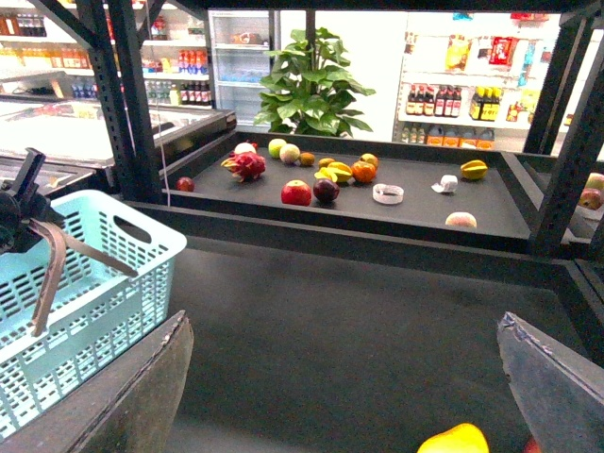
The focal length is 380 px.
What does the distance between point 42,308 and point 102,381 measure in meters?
0.41

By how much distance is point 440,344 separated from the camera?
2.195 ft

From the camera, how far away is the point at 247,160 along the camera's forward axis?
128.9 cm

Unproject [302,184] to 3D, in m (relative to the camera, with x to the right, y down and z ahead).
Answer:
(-0.002, -0.143, 1.136)

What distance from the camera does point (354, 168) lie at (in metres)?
1.32

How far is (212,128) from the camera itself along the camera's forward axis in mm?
1519

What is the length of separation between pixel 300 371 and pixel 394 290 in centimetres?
29.0

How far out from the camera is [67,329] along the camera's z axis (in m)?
0.46

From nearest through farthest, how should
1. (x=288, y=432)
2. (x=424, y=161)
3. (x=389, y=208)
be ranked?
(x=288, y=432) → (x=389, y=208) → (x=424, y=161)

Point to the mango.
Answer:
[454, 440]

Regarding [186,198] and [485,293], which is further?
[186,198]

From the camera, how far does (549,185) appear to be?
30.63 inches

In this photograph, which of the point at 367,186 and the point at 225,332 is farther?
the point at 367,186

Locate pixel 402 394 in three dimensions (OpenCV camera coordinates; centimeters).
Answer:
(15.5, 25.3, 58.4)

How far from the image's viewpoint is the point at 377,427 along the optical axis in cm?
53.6

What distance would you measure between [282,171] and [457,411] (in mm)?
1026

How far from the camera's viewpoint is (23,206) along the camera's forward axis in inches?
16.70

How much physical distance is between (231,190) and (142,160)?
13.25 inches
